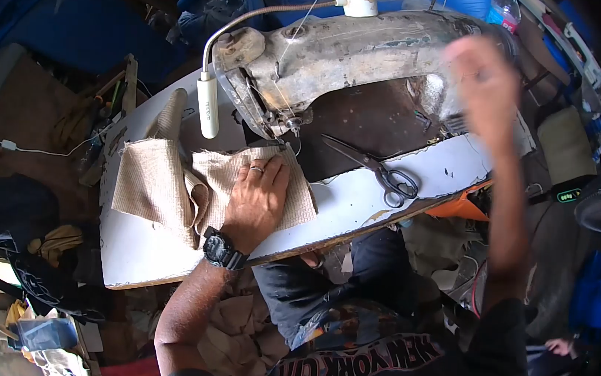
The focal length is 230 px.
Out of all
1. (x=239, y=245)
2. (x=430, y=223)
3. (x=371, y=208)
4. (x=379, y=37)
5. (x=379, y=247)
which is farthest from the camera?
(x=430, y=223)

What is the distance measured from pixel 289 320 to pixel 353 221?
1.142 ft

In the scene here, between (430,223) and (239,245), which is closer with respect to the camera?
(239,245)

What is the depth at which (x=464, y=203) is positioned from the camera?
0.378 m

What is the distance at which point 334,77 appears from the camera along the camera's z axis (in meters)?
0.229

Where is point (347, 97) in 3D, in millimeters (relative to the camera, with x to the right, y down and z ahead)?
(96, -181, 425)

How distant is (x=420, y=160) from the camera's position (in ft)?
1.201

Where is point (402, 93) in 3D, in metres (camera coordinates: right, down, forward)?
(0.216, -0.198, 0.414)

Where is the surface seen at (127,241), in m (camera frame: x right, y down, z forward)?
(-0.424, 0.128, 0.433)

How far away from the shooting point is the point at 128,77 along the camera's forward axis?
0.740 m

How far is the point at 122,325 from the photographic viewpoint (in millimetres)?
1023

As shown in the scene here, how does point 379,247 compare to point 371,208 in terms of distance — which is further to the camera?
point 379,247

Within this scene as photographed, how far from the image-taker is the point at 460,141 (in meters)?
0.358

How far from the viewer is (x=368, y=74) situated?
23.1 centimetres

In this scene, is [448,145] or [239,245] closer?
[239,245]

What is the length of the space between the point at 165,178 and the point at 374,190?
0.363 meters

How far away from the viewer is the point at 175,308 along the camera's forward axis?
282mm

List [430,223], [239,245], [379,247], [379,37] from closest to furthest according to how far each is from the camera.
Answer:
1. [379,37]
2. [239,245]
3. [379,247]
4. [430,223]

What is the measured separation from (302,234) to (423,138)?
28.9 centimetres

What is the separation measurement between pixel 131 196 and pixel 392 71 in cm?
49.5

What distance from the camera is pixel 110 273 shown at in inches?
16.24

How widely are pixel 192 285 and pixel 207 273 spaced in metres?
0.035

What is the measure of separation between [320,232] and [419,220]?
2.671ft
